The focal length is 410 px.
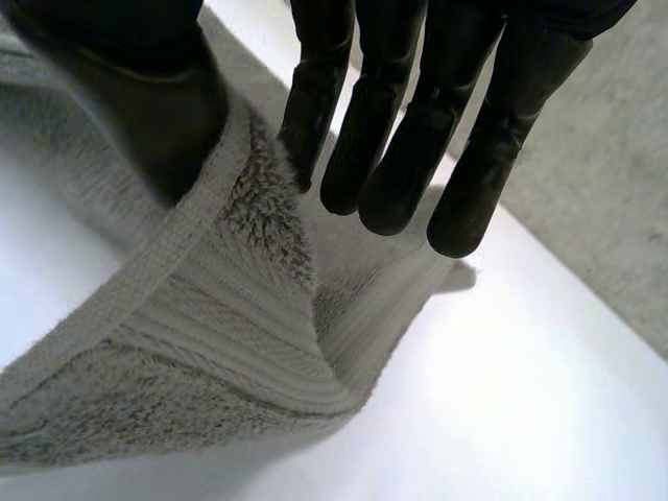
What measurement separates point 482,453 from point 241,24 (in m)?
0.593

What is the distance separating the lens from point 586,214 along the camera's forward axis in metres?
0.574

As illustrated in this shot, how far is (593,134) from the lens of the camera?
1.782ft

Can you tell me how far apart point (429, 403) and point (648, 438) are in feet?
0.868

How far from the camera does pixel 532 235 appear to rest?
2.026ft

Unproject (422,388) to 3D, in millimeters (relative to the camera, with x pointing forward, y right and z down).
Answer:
(305, 68, 105)

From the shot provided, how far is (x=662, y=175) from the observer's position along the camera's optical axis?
51.5cm

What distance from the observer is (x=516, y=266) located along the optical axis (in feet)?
1.694

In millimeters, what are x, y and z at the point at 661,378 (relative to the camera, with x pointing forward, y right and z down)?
(506, 411, 163)

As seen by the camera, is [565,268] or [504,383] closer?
[504,383]

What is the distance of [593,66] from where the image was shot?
1.716ft

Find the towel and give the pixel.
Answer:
[210,346]

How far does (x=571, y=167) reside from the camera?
0.569 meters

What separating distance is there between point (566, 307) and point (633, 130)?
24.1 centimetres

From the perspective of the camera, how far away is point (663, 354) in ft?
1.859

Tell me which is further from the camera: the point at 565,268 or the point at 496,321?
the point at 565,268

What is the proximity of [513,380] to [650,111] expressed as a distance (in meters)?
0.398

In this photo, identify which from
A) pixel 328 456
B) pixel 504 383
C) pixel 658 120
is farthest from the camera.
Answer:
pixel 658 120
